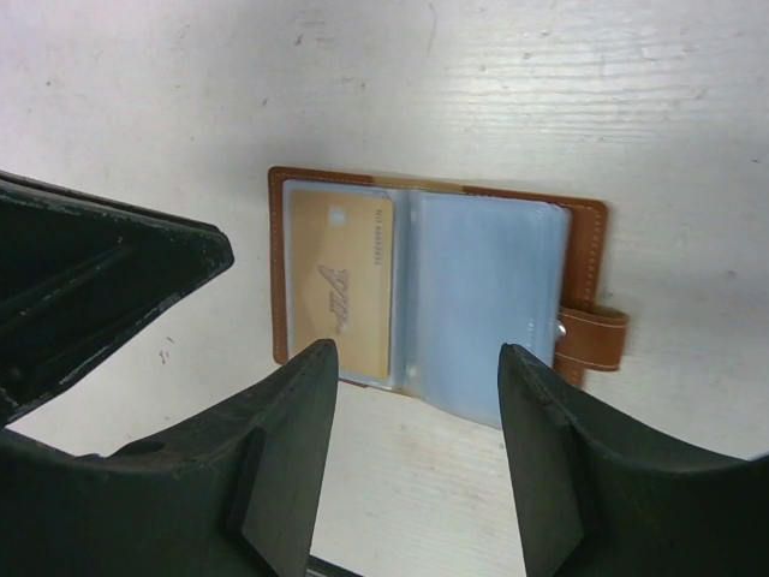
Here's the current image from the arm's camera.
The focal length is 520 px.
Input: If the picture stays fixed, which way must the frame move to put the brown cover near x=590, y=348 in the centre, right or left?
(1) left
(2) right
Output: (2) right
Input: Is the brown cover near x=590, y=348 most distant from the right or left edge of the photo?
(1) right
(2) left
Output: (2) left
